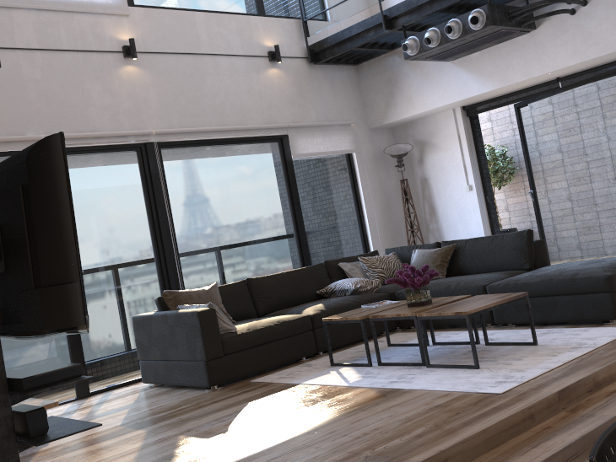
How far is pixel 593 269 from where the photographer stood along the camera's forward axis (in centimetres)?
545

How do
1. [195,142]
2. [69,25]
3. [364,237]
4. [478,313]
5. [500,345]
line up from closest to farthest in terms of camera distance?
[478,313], [500,345], [69,25], [195,142], [364,237]

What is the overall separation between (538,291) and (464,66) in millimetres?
2861

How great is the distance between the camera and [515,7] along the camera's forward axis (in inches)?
265

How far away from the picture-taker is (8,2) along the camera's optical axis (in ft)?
19.3

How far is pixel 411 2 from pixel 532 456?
4.92 metres

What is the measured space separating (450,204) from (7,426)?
6136 millimetres

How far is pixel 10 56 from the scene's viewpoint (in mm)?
5860

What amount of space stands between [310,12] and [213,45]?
1.31 m

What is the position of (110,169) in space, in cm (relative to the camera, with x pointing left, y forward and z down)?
(171, 643, -53)

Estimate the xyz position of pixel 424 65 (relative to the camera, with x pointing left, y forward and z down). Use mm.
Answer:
(-1222, 7905, -1749)

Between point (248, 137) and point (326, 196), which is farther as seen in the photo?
point (326, 196)

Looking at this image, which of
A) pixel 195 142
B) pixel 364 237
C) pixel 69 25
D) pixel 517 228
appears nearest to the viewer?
pixel 69 25

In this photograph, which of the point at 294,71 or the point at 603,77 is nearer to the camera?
the point at 603,77

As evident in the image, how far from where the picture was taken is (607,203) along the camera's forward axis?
7.70 m

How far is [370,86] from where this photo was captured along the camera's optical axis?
27.8 feet

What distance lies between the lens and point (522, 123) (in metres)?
8.57

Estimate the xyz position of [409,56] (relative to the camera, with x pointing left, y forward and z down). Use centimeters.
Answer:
(-97, 714, -166)

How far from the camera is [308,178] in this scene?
26.2ft

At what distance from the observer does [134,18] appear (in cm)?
668

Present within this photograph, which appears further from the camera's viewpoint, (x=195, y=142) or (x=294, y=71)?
(x=294, y=71)

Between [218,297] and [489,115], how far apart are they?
6.85m

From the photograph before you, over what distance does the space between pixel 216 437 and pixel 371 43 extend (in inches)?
196
